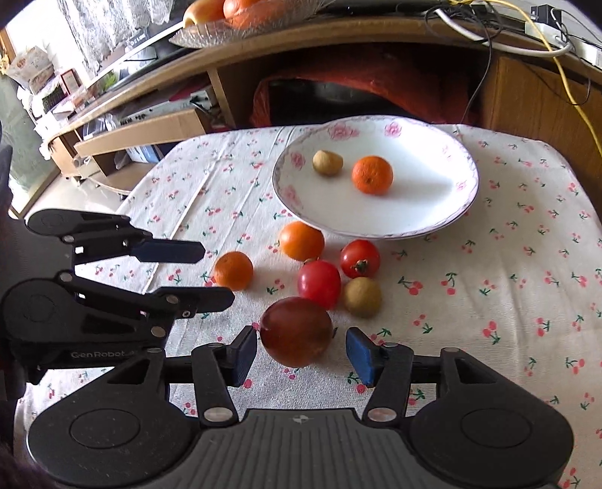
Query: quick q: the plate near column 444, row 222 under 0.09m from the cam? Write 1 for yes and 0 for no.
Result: 0
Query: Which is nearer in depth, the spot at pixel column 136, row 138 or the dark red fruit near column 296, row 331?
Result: The dark red fruit near column 296, row 331.
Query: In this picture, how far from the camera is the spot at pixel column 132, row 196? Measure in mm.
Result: About 329mm.
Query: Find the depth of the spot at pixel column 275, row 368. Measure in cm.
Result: About 17.1cm.
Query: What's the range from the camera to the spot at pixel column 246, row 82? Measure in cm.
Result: About 39.7cm.
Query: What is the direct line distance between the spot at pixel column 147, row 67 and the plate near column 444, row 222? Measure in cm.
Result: About 74.6cm.
